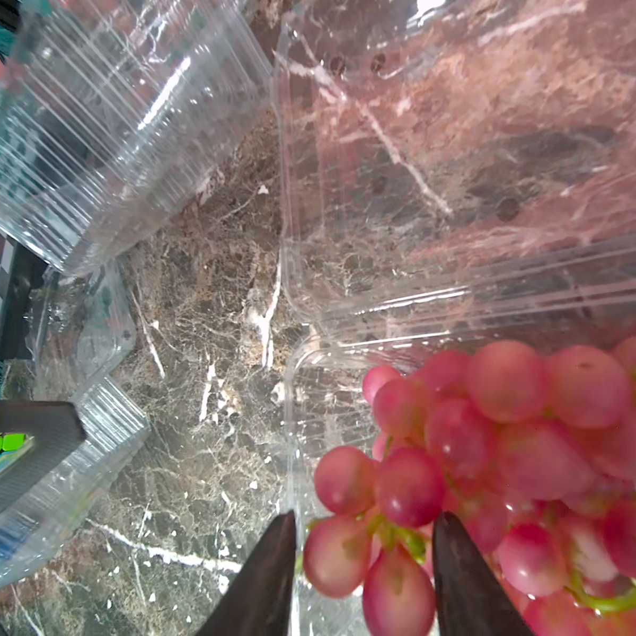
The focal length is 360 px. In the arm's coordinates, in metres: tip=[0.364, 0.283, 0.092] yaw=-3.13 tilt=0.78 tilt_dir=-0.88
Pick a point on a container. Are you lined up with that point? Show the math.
Container: pixel (561, 173)
Spot straight below the gripper: (362, 530)
Offset right in the image: about 0.048 m
Offset up in the image: about 0.114 m
Image right, in the arm's axes = (cos(yaw), sin(yaw)) = (cos(-3.13), sin(-3.13)) = (-1.000, -0.012)
Image up, in the arm's axes = (-sin(yaw), cos(yaw)) = (0.012, -1.000)
Move = offset right * image right + offset up * image up = 0.048 * (-1.000, -0.012) + 0.114 * (0.012, -1.000) = (-0.047, -0.115) m
Goal = tip + move = (0.364, 0.283) + (-0.047, -0.115) = (0.317, 0.168) m
Length of the move = sqrt((-0.047)^2 + (-0.115)^2) = 0.124 m
Lined up (within 0.02 m)? 0.124 >= 0.02, so no
